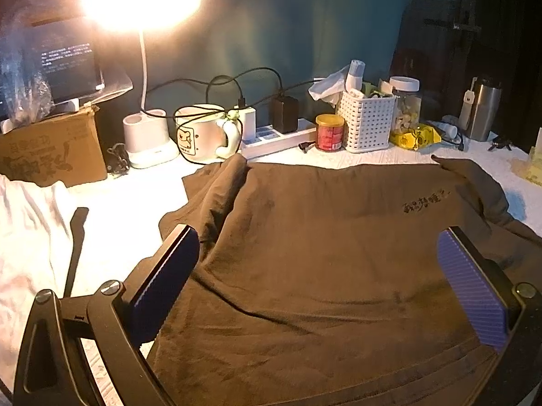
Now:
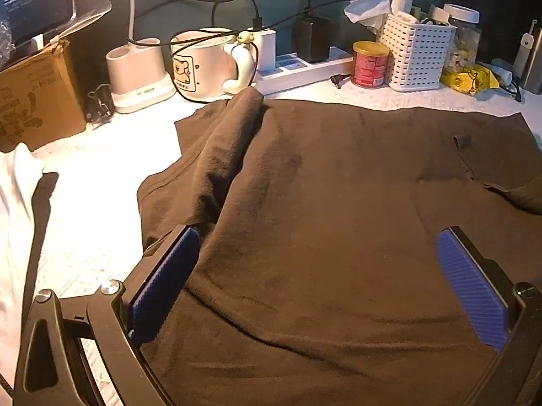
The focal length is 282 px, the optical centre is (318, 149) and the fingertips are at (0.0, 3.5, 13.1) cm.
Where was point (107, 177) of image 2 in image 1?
[131, 213]
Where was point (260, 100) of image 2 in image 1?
[245, 163]
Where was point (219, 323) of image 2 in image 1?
[219, 301]
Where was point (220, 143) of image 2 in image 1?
[218, 191]
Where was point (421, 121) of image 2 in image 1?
[364, 174]
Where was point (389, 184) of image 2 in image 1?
[336, 219]
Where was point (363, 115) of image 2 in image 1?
[319, 172]
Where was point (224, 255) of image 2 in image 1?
[223, 260]
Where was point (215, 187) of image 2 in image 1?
[215, 218]
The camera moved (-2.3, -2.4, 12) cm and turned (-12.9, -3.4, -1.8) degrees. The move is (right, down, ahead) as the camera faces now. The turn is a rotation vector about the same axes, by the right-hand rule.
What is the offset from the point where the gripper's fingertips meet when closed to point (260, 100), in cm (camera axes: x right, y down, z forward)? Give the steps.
In image 1: (245, 163)
Lens distortion: small
Corrected for the turn = (245, 163) rotated by (12.9, 3.4, 1.8) degrees = (262, 97)
Disparity in y = 97 − 100 = -3 px, too small to triangulate
Depth ≈ 28.8 cm
Right of the camera ≈ -6.1 cm
Down from the camera ≈ -5.2 cm
Offset = (right, down, depth) − fingertips = (-6.1, -5.2, 28.8) − (0.0, 3.5, 13.1) = (-6.1, -8.7, 15.7) cm
Between the fingers? no
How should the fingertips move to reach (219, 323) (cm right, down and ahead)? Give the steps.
In image 1: (219, 301)
Lens distortion: large, but it mostly cancels out here
Corrected for the turn = (219, 301) rotated by (12.9, 3.4, 1.8) degrees = (242, 222)
Disparity in y = 222 − 323 = -101 px
Pixels from centre = 222 − 149 = 73 px
Depth = (focal length × move down − pixels from centre × move ahead) / disparity = (282 × (-2.4) − 73 × 12) / (-101) = (-676.8 − 876) / (-101) = -1552.8 / (-101) = 15.4 cm
Right of the camera ≈ -6.6 cm
Down from the camera ≈ 11.7 cm
Offset = (right, down, depth) − fingertips = (-6.6, 11.7, 15.4) − (0.0, 3.5, 13.1) = (-6.6, 8.2, 2.3) cm
Between the fingers? no
